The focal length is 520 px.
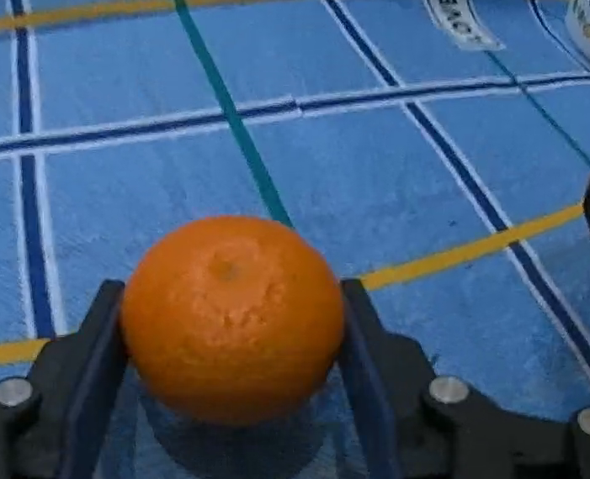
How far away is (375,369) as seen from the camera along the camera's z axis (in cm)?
9.2

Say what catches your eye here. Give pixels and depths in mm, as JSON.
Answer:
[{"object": "orange", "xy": [234, 319], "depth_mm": 96}, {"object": "blue checked cloth", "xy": [120, 67], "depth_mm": 194}]

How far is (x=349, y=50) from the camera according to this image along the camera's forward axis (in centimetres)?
22.7

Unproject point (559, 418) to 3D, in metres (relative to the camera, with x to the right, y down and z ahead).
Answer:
(0.082, 0.057, 0.137)

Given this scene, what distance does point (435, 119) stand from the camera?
209 millimetres

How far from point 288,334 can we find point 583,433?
0.190ft

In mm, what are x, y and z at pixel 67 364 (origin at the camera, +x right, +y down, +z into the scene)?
(-40, 24, 85)

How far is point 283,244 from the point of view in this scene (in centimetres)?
10.8

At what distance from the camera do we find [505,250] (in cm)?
17.3

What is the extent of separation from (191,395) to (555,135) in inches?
8.06

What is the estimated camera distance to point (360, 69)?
220 millimetres

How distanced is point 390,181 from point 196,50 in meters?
0.101

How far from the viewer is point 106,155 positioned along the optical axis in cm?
16.7

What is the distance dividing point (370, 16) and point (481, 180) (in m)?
0.112

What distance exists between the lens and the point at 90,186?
15.8cm

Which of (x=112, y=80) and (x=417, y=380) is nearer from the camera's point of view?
(x=417, y=380)

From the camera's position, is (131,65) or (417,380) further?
(131,65)

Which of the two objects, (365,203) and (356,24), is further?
(356,24)
